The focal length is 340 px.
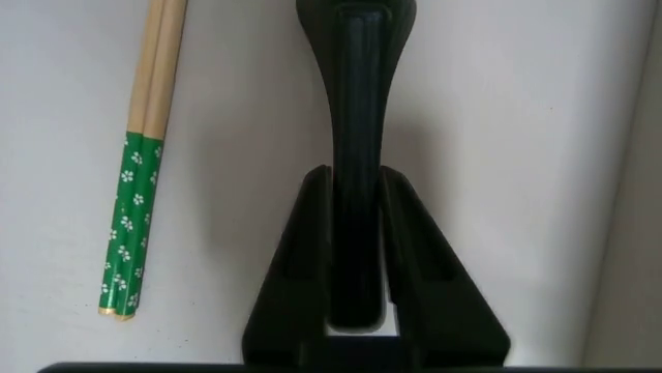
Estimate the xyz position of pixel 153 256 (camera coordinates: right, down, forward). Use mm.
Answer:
(-76, 31, 144)

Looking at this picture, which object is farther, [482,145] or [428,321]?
[482,145]

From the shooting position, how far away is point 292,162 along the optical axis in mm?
148

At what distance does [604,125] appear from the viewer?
15.5cm

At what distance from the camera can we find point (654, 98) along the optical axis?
15.1 cm

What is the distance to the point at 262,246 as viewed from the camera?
14.9 cm

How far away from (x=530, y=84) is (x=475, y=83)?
2.5cm

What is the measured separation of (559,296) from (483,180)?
0.233 ft

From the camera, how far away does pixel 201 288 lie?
0.485ft

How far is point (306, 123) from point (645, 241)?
15.7cm

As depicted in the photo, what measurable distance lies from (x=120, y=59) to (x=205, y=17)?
0.040 meters

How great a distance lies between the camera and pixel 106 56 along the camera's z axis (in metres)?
0.140

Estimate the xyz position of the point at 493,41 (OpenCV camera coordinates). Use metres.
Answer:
(0.072, -0.062, 0.147)

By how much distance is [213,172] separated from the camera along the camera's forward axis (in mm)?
146

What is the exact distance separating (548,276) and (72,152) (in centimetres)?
22.3

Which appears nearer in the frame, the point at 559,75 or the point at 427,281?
the point at 427,281

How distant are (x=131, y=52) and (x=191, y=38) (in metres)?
0.026

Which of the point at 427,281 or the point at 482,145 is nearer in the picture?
the point at 427,281

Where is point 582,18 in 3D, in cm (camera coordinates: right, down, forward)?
(11.3, -7.4, 14.9)

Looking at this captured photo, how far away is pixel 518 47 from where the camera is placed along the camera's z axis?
0.148 metres

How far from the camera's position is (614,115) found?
155mm
